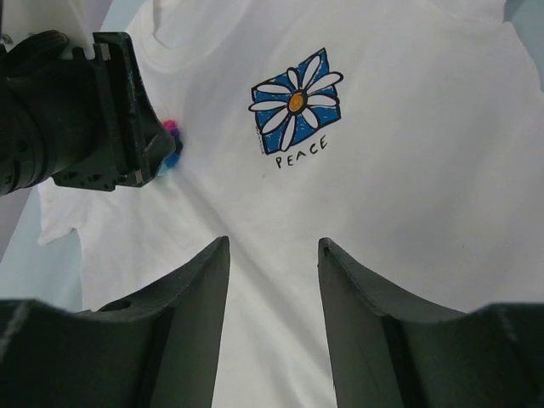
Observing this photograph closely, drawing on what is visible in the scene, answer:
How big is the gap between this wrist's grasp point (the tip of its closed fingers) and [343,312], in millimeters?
62

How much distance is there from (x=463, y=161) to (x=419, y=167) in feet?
0.08

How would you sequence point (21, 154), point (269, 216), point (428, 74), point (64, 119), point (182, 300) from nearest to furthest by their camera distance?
point (182, 300) < point (21, 154) < point (64, 119) < point (428, 74) < point (269, 216)

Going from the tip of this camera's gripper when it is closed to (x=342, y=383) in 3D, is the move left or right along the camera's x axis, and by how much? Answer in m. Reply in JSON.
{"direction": "right", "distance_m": 0.020}

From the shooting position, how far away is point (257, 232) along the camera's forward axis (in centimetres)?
27.6

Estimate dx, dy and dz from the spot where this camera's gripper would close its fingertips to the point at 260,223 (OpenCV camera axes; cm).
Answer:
(-1.1, -0.3, 12.7)

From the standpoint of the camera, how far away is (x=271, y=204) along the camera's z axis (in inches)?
10.76

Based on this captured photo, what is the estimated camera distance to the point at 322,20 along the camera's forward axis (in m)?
0.27

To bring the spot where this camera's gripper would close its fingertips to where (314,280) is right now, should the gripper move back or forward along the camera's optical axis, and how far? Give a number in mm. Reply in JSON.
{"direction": "forward", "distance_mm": 92}

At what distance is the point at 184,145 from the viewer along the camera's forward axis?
344mm

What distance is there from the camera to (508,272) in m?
0.18

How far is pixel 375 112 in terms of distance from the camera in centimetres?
23.6

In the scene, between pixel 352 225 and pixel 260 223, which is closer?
pixel 352 225

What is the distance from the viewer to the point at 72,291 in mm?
412

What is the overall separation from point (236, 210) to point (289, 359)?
127mm

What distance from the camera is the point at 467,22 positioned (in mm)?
202

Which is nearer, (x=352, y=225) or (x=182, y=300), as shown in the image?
(x=182, y=300)

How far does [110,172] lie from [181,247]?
12.5cm

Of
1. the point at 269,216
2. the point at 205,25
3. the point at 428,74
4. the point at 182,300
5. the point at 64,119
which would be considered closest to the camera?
the point at 182,300

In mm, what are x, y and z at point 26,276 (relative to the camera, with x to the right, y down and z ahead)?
(-370, 105, 488)

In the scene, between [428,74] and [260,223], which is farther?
[260,223]

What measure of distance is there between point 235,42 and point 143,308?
1.034 feet

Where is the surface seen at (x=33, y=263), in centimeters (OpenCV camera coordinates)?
(-35.6, 8.3, 48.2)

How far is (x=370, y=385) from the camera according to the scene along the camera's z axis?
0.07 metres

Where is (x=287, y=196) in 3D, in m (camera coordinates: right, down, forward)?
(0.009, -0.008, 0.266)

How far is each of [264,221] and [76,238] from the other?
0.29 meters

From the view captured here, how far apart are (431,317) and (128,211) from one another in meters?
0.37
